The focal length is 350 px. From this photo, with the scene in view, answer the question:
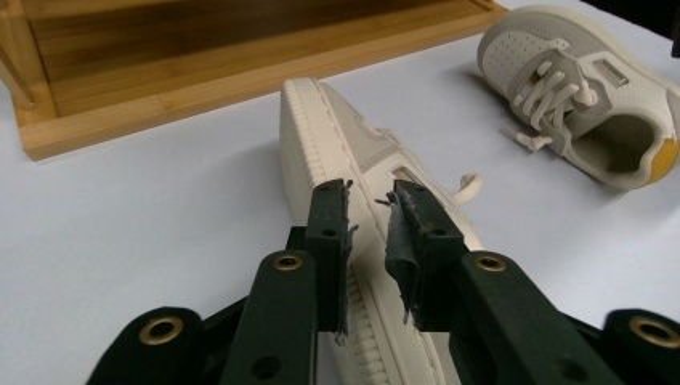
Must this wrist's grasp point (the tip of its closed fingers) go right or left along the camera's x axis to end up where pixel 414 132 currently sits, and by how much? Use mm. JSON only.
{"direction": "right", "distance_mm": 46}

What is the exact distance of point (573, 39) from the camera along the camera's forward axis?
0.232m

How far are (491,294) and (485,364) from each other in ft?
0.048

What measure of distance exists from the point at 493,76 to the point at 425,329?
0.846ft

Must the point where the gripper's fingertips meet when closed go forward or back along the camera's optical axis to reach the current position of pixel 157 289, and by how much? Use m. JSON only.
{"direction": "forward", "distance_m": 0.049}

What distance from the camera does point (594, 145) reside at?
0.249 m

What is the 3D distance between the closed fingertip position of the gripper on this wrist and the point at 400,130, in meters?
0.157

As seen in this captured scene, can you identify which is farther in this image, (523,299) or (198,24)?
(198,24)

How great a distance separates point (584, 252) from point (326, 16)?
0.297 m

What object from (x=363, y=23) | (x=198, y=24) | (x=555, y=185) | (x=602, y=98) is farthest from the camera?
(x=363, y=23)

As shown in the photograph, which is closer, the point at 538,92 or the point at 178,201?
the point at 178,201

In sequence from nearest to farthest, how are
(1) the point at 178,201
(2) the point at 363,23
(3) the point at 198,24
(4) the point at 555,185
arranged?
(1) the point at 178,201 < (4) the point at 555,185 < (3) the point at 198,24 < (2) the point at 363,23

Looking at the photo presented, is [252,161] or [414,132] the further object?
[414,132]

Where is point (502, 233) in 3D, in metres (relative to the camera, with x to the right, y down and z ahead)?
(0.100, 0.025, 0.210)

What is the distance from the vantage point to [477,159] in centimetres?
24.9

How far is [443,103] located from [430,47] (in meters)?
0.088

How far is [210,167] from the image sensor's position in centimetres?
21.1

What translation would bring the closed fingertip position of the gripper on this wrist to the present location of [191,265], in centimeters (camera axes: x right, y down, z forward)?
(-8.3, 3.0, 5.9)

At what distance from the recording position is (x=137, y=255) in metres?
0.170

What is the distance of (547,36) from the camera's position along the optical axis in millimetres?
240

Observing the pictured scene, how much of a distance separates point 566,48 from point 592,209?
0.110 meters

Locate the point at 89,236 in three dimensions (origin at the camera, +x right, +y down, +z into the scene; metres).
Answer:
(-0.125, 0.023, 0.173)

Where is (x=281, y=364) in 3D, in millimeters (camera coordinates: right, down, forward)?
(-8, 24, 49)

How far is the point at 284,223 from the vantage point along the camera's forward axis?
19.3 cm

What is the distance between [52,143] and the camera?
0.645 feet

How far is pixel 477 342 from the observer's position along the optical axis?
0.068 meters

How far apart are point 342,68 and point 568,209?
199 mm
